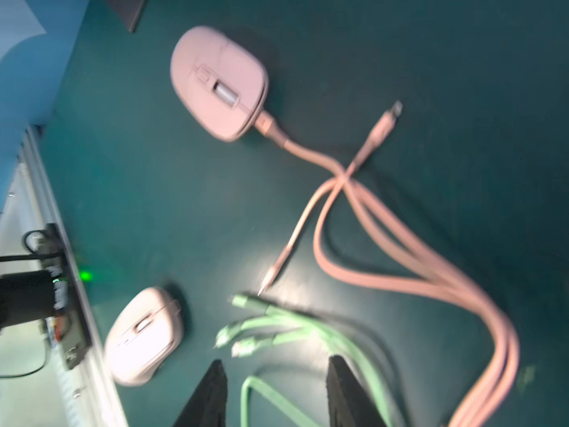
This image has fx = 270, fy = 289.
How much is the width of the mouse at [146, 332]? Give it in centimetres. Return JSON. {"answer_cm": 6.1}
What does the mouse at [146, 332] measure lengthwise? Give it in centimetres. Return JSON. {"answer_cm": 9.0}
